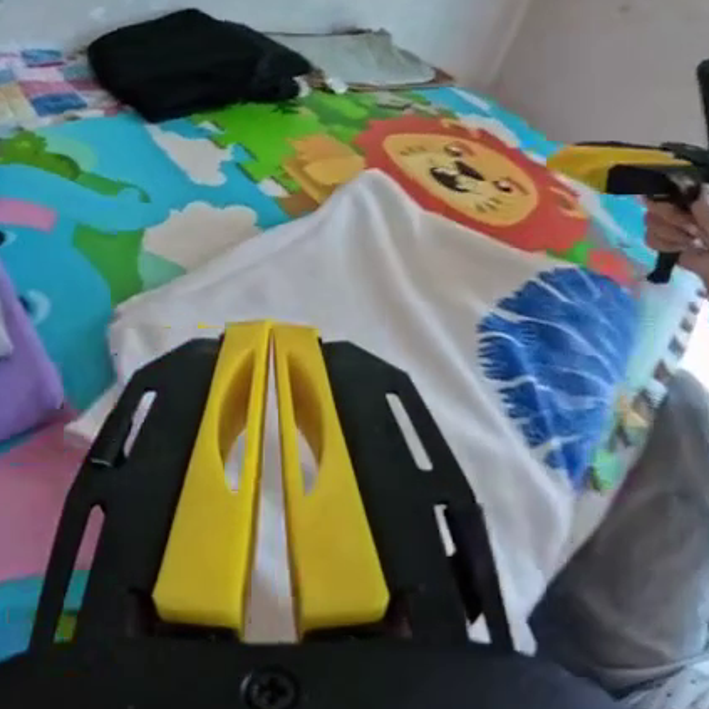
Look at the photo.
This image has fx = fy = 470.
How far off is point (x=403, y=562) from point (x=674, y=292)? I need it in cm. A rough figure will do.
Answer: 100
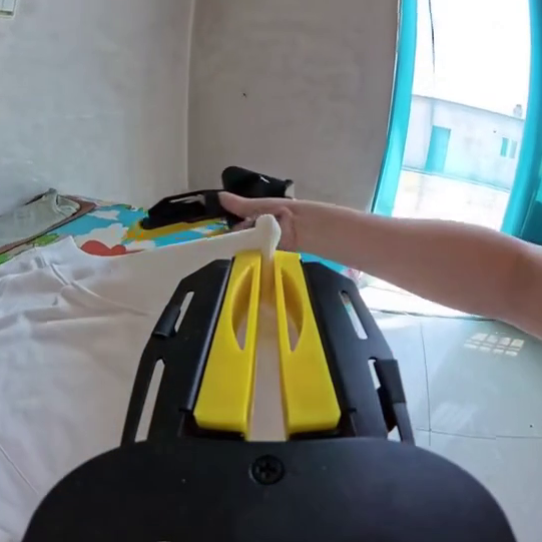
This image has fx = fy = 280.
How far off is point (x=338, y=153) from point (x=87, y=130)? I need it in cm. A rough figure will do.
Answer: 142
